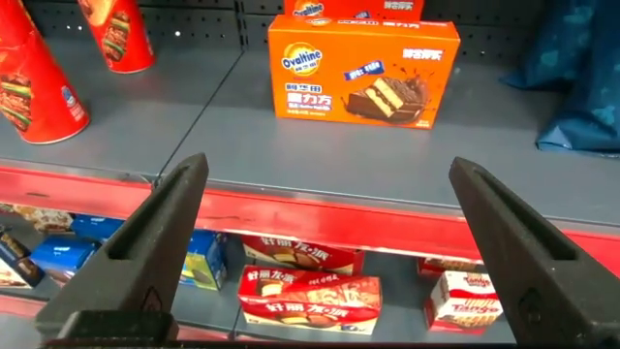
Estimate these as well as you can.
Which is farther away in this picture, the surface at column 54, row 113 or the surface at column 125, row 236? Answer in JSON.
=> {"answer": "surface at column 54, row 113"}
Pick the farther one: the surface at column 54, row 311 or the surface at column 405, row 242. Answer in JSON.
=> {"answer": "surface at column 405, row 242"}
Depth estimate for the surface at column 344, row 130, please. Report lengths in inches. Answer in JSON.
=> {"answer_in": 14.3}
What's the z-distance of the surface at column 357, row 97 from the camera, in inches? Answer in JSON.
=> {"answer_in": 13.9}
